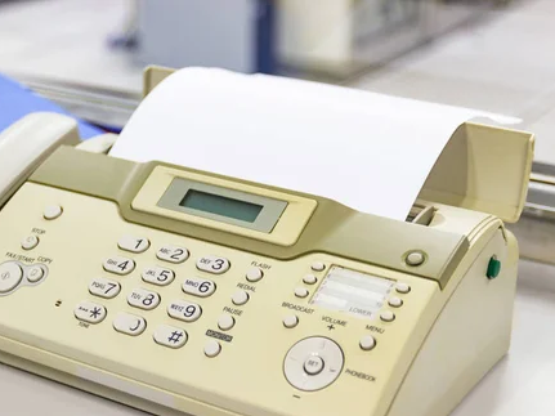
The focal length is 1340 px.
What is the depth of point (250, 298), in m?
0.71
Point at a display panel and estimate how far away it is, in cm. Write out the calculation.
Pixel: (223, 204)
Endpoints: (162, 193), (281, 215)
Apparent size = √((281 - 162)² + (215 - 193)²) = 121 px
Actual size ≈ 6.8 cm
Depth = focal length · actual size / apparent size = 1340 · 6.8 / 121 = 75.3 cm
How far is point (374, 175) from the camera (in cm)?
75.0
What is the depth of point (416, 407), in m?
0.69
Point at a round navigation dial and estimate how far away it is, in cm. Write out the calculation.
Pixel: (313, 363)
Endpoints: (285, 378), (340, 349)
Apparent size = √((340 - 285)² + (378 - 349)²) = 62 px
Actual size ≈ 3.1 cm
Depth = focal length · actual size / apparent size = 1340 · 3.1 / 62 = 67.0 cm
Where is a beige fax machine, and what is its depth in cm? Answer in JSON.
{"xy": [232, 289], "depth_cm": 71.7}
